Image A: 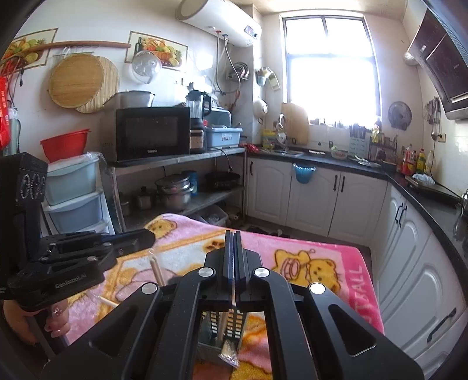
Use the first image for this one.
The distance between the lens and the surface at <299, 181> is 138 cm.
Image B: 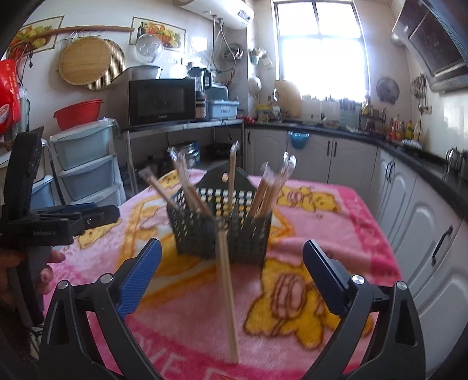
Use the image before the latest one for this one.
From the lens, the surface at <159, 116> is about 78 cm away.
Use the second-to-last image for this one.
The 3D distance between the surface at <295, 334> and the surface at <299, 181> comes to 144 cm.
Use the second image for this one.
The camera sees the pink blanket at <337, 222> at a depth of 42 cm.
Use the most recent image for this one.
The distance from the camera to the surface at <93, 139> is 62 cm.
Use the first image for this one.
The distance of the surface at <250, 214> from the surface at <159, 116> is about 131 cm.
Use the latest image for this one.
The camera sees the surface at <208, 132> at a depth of 182 cm.
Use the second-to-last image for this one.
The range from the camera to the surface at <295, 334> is 4 cm.
